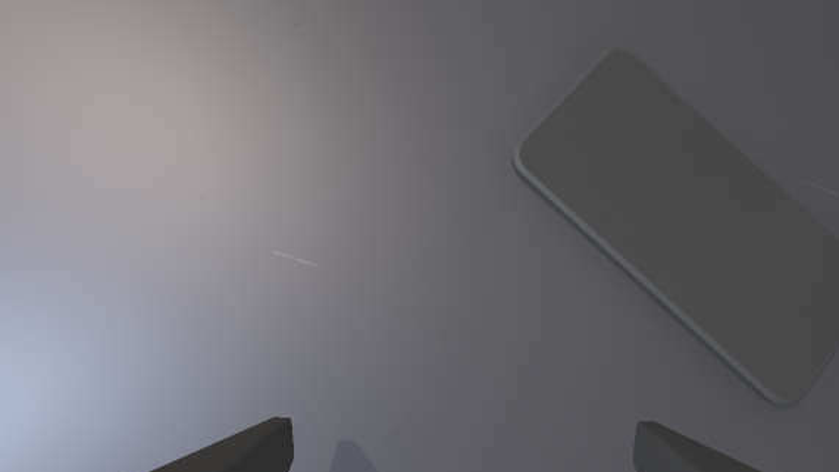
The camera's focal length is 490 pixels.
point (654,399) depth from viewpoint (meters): 0.18
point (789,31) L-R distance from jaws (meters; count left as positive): -0.14
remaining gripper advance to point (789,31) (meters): 0.10
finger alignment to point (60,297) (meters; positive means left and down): +0.14, -0.03
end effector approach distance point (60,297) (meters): 0.03
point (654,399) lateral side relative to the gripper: right
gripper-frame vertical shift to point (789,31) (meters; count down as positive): -0.13
